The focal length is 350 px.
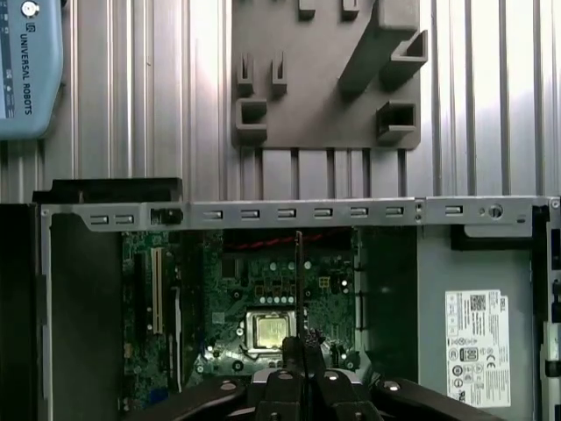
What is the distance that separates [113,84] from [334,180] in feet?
0.867

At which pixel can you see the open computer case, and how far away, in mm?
[262, 213], 210 mm

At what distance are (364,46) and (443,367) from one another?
0.249 m

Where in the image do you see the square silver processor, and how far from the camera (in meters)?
(270,330), 0.361 meters

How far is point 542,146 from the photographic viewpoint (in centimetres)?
38.8

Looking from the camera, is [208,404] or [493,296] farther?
[493,296]

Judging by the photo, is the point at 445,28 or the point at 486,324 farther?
the point at 445,28

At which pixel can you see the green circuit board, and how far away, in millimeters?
[337,290], 369 millimeters

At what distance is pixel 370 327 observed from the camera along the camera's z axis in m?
0.346

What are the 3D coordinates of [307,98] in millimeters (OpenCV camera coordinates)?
(30, -127, 377)

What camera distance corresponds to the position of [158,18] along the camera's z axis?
379mm

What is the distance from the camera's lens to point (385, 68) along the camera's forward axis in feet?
1.200

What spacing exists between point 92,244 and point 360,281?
26.9cm

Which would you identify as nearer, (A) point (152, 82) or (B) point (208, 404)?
(B) point (208, 404)

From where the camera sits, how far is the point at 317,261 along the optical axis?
0.368 m

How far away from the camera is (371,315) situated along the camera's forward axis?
34.1 centimetres

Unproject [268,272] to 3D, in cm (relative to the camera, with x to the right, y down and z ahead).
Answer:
(-1.1, 6.0, 36.7)

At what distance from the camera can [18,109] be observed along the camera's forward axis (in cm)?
33.9

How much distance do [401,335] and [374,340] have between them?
7.8 centimetres

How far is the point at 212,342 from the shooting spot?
0.365 meters
